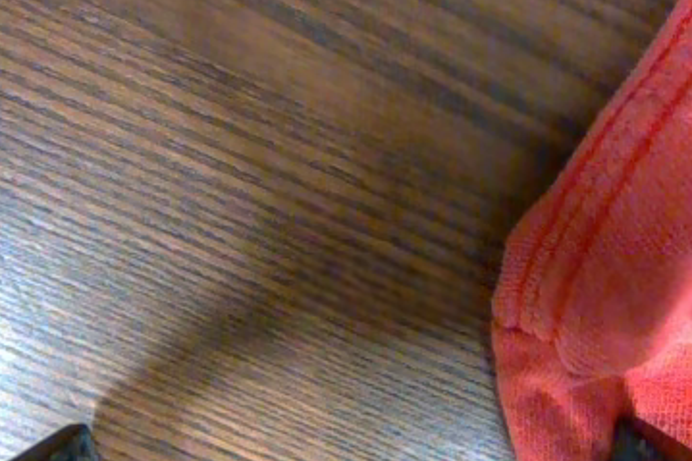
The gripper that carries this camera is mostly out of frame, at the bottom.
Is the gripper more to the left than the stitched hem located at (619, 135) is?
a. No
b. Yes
b
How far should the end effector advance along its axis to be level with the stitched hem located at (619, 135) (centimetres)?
1.4 cm.
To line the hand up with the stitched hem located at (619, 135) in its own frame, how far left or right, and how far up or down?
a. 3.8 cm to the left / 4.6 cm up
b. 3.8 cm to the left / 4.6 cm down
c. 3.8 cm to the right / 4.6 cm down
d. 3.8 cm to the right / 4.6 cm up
d
